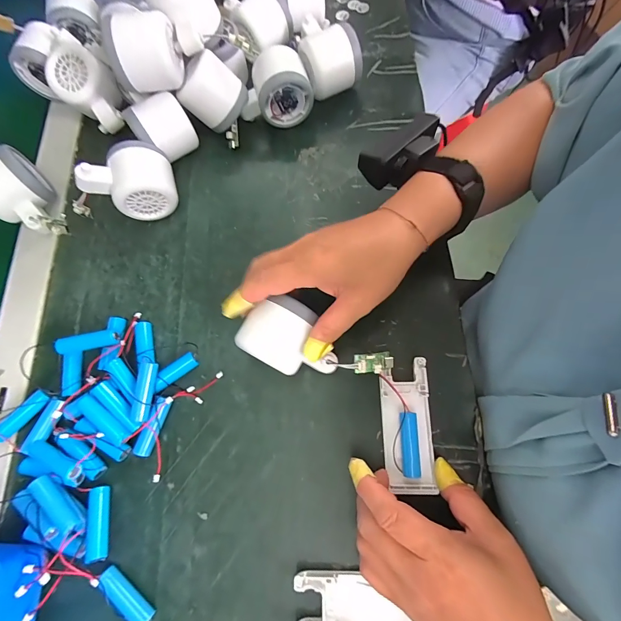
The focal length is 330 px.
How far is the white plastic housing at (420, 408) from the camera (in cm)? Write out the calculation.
Opposite edges: (415, 356), (429, 495)
Real size ≈ 11.6 cm
Size in pixels = sqrt((429 - 415)^2 + (495 - 356)^2) = 140 px
Distance = focal length * real size / size in pixels = 330 * 11.6 / 140 = 27.3 cm
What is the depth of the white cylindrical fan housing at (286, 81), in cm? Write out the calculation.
Opposite edges: (271, 46), (293, 126)
Real size ≈ 9.2 cm
Size in pixels = sqrt((293 - 271)^2 + (126 - 46)^2) = 83 px
Distance = focal length * real size / size in pixels = 330 * 9.2 / 83 = 36.6 cm
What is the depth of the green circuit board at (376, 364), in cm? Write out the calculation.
Opposite edges: (354, 365), (393, 361)
Real size ≈ 3.2 cm
Size in pixels = sqrt((393 - 354)^2 + (365 - 361)^2) = 39 px
Distance = focal length * real size / size in pixels = 330 * 3.2 / 39 = 27.1 cm
